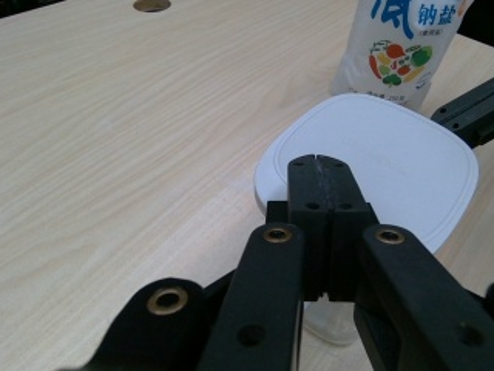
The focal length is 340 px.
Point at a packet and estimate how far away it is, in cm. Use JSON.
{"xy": [403, 31], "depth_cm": 25.7}
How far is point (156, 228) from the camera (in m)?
0.234
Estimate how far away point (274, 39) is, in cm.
41.5
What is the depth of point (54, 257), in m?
0.214
